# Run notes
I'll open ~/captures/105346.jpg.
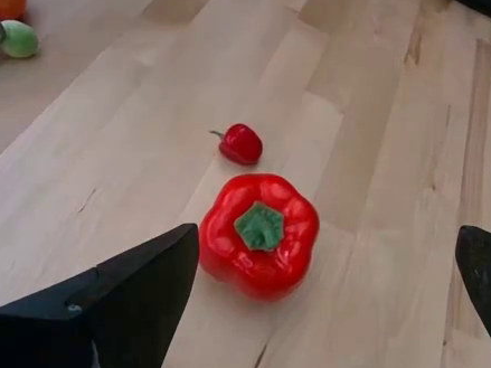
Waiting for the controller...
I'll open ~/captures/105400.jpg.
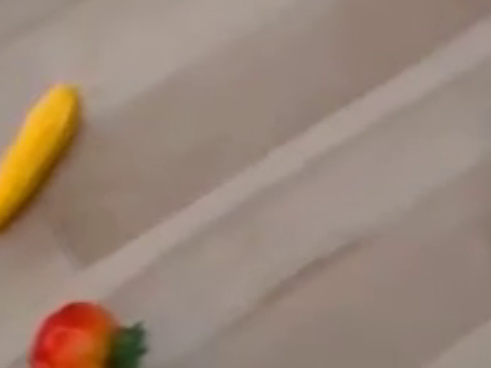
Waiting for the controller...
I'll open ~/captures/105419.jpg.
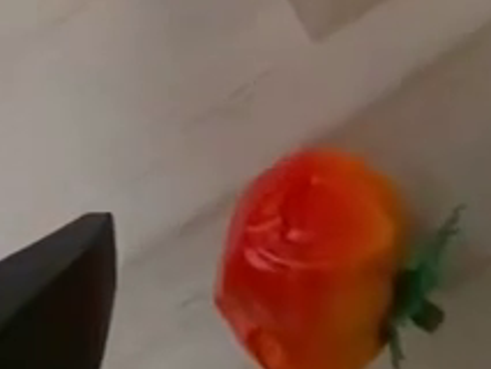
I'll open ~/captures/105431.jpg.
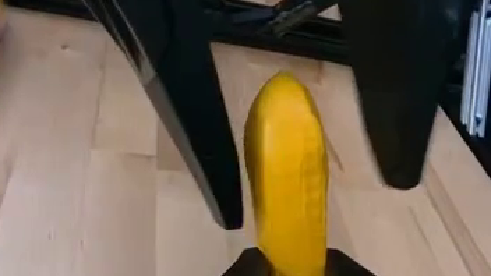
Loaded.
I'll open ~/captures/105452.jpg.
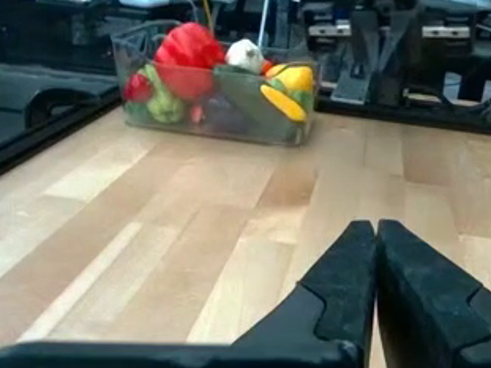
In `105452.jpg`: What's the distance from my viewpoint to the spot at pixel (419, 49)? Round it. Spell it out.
Fifty-two centimetres.
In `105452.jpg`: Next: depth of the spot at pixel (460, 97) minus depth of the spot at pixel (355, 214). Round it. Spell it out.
Fifty-two centimetres.
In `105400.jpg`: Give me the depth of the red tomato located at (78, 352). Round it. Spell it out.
Twenty-three centimetres.
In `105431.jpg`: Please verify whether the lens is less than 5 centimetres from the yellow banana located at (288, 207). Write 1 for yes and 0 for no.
0
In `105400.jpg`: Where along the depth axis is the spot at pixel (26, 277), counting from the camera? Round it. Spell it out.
Twenty-seven centimetres.
